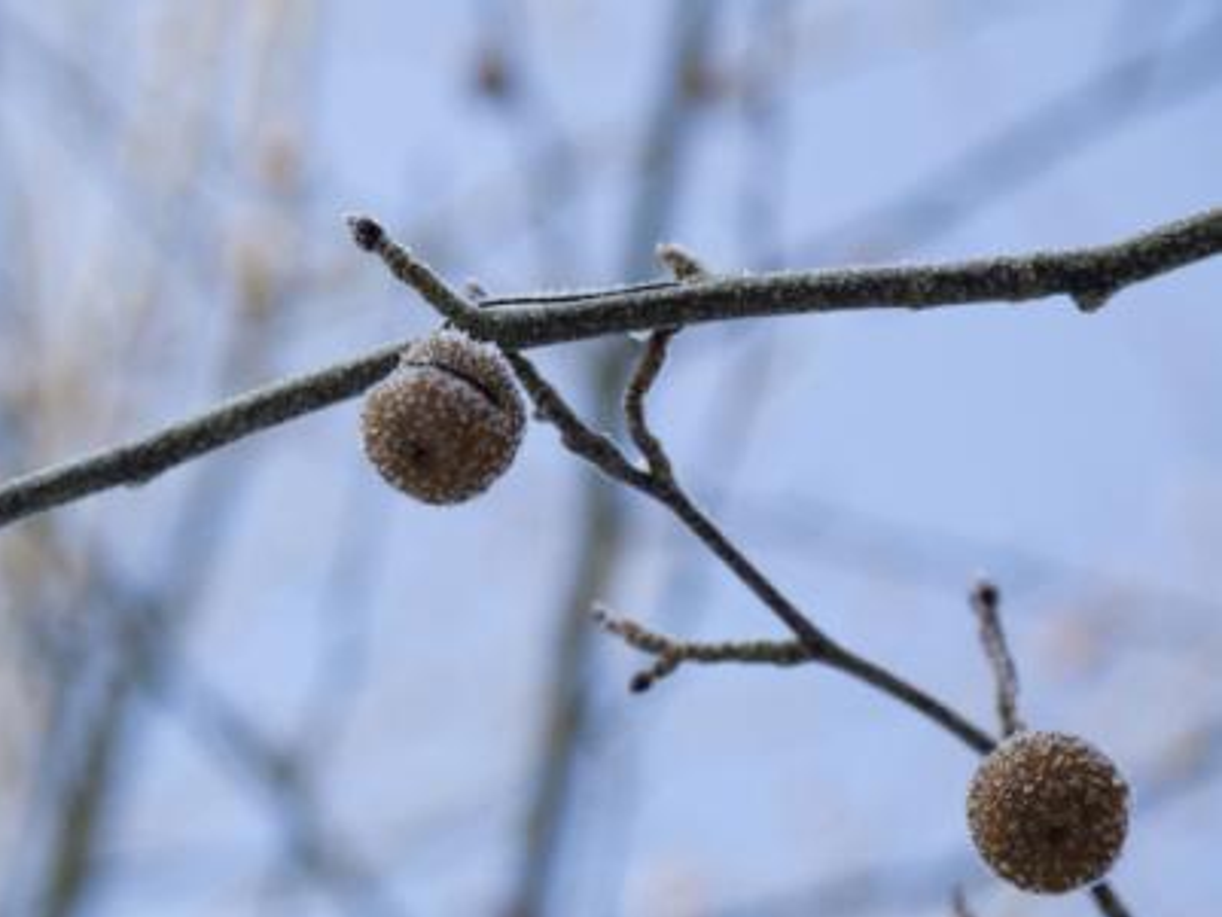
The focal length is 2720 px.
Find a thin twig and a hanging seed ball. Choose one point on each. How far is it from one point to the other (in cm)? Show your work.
Thin twig: at (696, 650), depth ≈ 41.1 cm
Hanging seed ball: at (443, 418), depth ≈ 37.3 cm
Difference in the image plane ≈ 5.1 cm
Depth difference = 41.1 - 37.3 = 3.8 cm
Total distance = sqrt(difference in the image plane^2 + depth difference^2) = sqrt(5.1^2 + 3.8^2) = 6.4 cm
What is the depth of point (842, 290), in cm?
33.8
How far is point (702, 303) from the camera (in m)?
0.345
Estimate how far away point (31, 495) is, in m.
0.356
